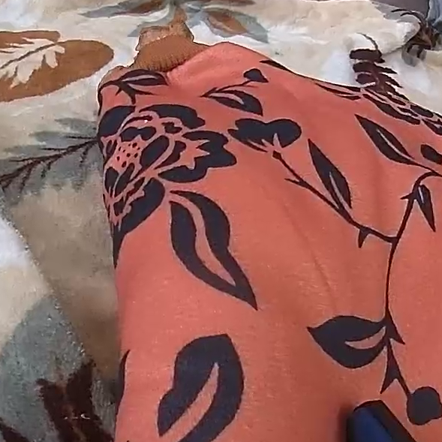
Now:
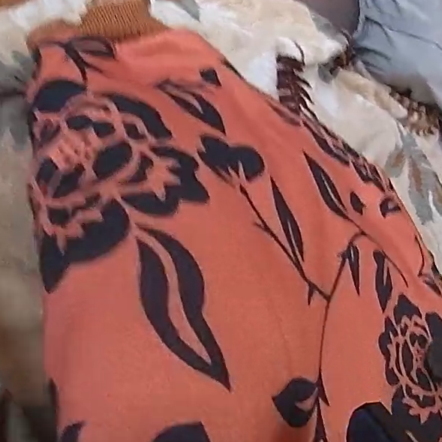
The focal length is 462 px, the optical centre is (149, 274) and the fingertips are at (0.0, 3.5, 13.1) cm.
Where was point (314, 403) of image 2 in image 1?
[382, 340]
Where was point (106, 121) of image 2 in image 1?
[149, 126]
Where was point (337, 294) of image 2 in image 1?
[405, 233]
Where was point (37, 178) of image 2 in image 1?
[106, 187]
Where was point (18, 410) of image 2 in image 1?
[100, 374]
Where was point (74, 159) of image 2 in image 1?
[127, 161]
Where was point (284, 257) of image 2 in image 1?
[322, 202]
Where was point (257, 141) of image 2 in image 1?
[299, 115]
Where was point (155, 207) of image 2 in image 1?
[186, 175]
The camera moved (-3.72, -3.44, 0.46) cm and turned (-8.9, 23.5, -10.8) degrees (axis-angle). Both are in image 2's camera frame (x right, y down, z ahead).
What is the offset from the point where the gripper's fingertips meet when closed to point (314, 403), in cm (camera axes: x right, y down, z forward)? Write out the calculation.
Same point in image 1: (382, 340)
Lens distortion: significant, but it mostly cancels in the depth
Without the rotation = (382, 340) rotated by (8.9, -23.5, 10.8) degrees = (167, 285)
Shift in x = 167 - 314 = -147 px
Pixels from centre = 167 - 149 = 18 px
Depth = (focal length * move right - pixels from centre * move ahead) / shift = (462 * (-3.72) - 18 * 0.46) / (-147) = (-1718.64 - 8.28) / (-147) = -1726.92 / (-147) = 11.7 cm
Right of the camera: about 4.6 cm
Down from the camera: about 3.6 cm
From the fingertips = (right, down, depth) - fingertips = (4.6, 3.6, 11.7) - (0.0, 3.5, 13.1) = (4.6, 0.1, -1.4) cm
Between the fingers? maybe
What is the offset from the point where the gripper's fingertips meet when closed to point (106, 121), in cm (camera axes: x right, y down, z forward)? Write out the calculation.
Same point in image 1: (149, 126)
Lens distortion: small
Without the rotation = (149, 126) rotated by (8.9, -23.5, 10.8) degrees = (-17, 9)
Shift in x = -17 - 106 = -123 px
Pixels from centre = -17 - 149 = -166 px
Depth = (focal length * move right - pixels from centre * move ahead) / shift = (462 * (-3.72) - (-166) * 0.46) / (-123) = (-1718.64 - (-76.36)) / (-123) = -1642.28 / (-123) = 13.4 cm
Right of the camera: about -1.3 cm
Down from the camera: about -4.6 cm
From the fingertips = (right, down, depth) - fingertips = (-1.3, -4.6, 13.4) - (0.0, 3.5, 13.1) = (-1.3, -8.1, 0.3) cm
Between the fingers? no
